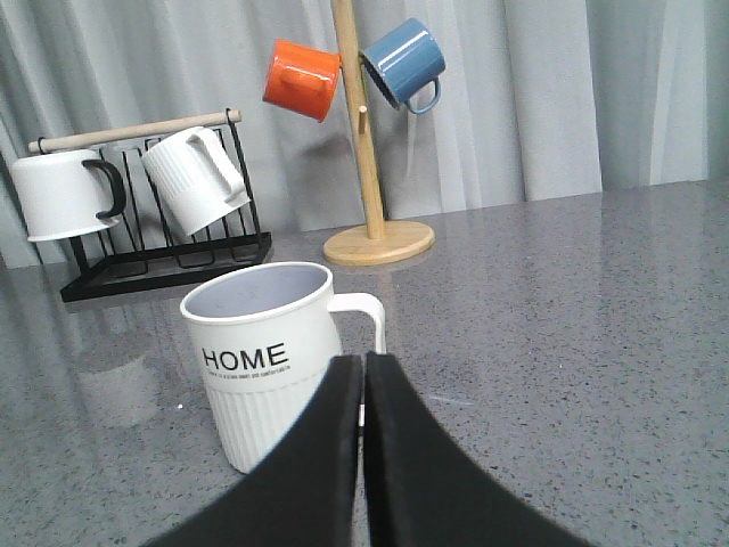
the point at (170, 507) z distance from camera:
11 inches.
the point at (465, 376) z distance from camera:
14 inches.
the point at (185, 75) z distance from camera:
29 inches.
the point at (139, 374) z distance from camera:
17 inches.
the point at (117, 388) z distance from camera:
17 inches.
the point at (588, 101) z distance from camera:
27 inches.
